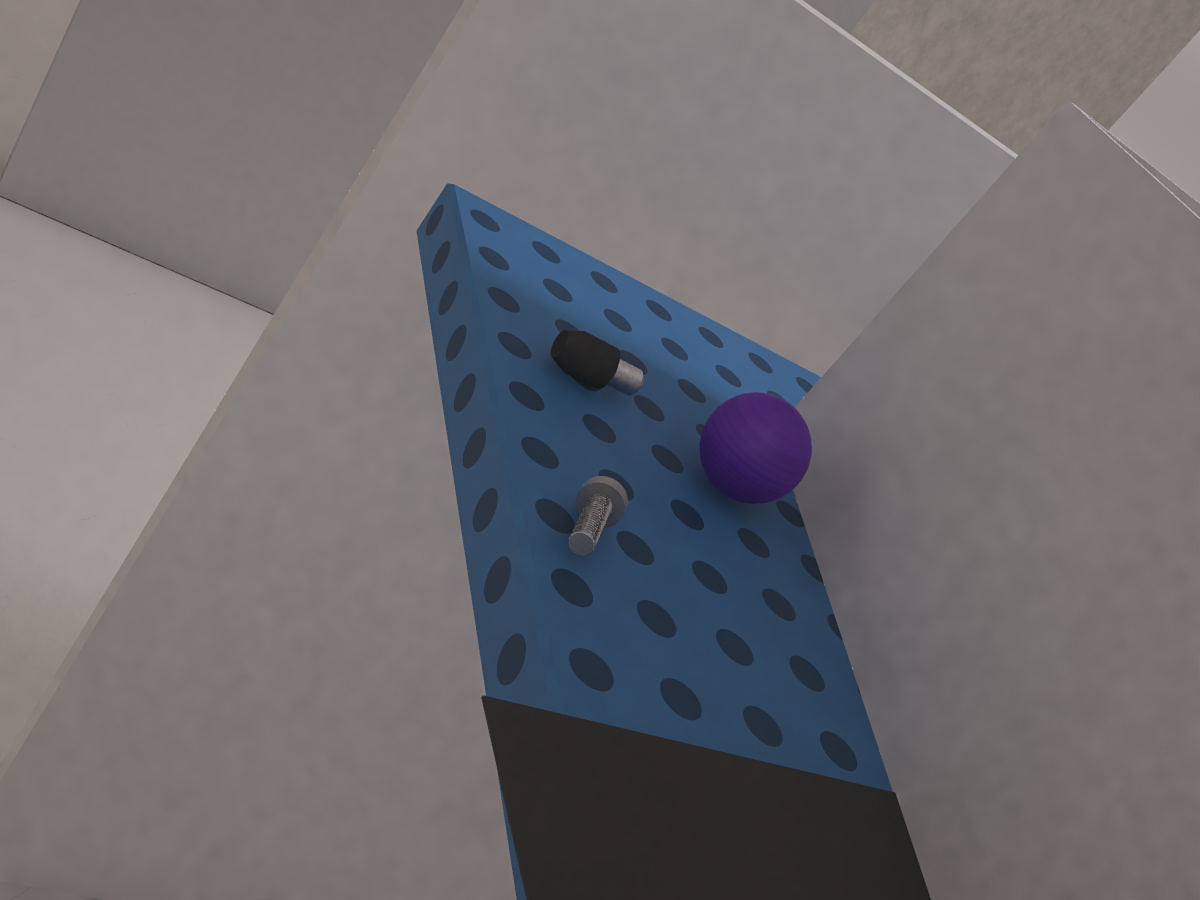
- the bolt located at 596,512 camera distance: 37 cm
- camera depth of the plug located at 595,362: 44 cm
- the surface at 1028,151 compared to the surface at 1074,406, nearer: The surface at 1074,406
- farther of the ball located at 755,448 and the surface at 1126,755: The ball located at 755,448
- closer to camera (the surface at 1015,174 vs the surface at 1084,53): The surface at 1015,174
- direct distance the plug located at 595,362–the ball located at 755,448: 6 cm
